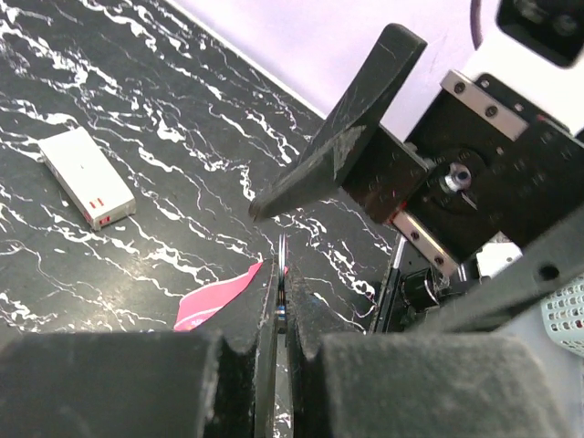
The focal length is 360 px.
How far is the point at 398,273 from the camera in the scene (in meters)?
0.608

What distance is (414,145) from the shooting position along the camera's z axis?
20.9cm

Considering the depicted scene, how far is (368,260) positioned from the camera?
59.9 centimetres

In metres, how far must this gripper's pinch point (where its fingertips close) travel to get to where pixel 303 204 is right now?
0.067

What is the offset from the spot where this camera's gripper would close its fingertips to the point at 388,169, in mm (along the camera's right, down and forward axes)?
(62, -50, 62)

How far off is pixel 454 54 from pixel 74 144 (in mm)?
571

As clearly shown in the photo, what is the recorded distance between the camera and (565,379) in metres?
0.708

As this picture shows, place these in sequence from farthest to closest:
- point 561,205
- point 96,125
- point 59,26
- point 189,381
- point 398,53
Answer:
1. point 59,26
2. point 96,125
3. point 398,53
4. point 561,205
5. point 189,381

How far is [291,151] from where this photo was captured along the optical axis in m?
0.620

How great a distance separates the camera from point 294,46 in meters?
0.655

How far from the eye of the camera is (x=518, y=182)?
165 mm

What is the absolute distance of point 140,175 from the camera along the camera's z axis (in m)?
0.479

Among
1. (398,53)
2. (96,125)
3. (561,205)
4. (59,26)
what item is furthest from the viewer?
(59,26)

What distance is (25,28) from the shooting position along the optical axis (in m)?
0.489

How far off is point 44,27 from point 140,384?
644 mm

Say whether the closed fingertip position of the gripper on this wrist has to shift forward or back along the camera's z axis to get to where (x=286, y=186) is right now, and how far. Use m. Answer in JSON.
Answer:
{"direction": "forward", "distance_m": 0.034}

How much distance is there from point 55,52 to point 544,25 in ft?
1.881

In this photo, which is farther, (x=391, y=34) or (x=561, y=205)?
(x=391, y=34)

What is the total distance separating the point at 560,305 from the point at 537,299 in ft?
2.451

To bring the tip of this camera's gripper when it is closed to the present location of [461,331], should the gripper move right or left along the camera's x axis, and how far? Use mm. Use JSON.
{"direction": "right", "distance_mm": 74}

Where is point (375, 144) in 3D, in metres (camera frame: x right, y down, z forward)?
(0.054, -0.046, 0.213)

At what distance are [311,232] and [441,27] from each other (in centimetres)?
37.5

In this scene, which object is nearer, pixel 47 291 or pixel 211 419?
pixel 211 419

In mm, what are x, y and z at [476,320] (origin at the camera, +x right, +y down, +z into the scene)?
(78, 40, 144)

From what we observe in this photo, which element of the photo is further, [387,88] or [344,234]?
[344,234]

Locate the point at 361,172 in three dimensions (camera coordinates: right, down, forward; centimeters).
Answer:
(4.8, -3.1, 22.6)

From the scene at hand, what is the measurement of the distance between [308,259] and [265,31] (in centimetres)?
42.8
